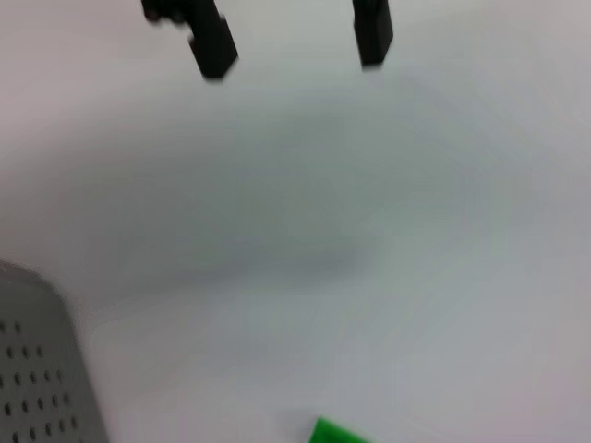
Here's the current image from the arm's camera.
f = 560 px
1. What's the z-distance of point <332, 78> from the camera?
29.4 cm
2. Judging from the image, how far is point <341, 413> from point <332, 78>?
16.6 cm
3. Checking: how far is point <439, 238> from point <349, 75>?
9.6 cm
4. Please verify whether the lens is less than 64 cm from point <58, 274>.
Yes
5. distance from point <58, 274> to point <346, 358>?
14.8 cm
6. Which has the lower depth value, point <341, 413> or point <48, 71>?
Point <341, 413>
